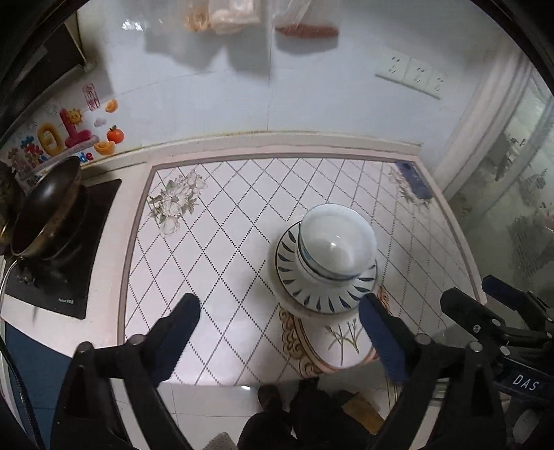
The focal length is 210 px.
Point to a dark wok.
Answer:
[48,211]

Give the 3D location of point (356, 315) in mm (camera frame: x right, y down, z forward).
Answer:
(139, 142, 340)

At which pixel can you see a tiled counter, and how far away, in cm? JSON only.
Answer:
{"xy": [221, 242], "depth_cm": 40.2}

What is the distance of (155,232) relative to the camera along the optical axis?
0.406m

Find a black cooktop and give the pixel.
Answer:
[69, 249]

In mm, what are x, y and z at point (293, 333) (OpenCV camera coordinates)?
(26, 162, 323)

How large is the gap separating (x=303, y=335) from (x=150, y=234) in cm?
36.4

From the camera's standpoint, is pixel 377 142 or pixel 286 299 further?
pixel 377 142

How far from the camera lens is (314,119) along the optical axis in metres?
0.506

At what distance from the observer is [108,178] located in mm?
489

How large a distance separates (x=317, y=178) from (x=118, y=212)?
513mm

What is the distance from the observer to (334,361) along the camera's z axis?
0.979 feet

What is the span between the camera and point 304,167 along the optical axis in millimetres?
524

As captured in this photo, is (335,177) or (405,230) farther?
(335,177)

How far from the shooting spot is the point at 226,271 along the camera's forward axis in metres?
0.371

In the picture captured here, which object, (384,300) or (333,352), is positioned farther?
(384,300)

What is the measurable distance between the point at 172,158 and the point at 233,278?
0.399m

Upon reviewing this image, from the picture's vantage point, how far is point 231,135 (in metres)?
0.520

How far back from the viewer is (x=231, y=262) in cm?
38.1

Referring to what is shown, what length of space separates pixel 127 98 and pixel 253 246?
19.22 inches
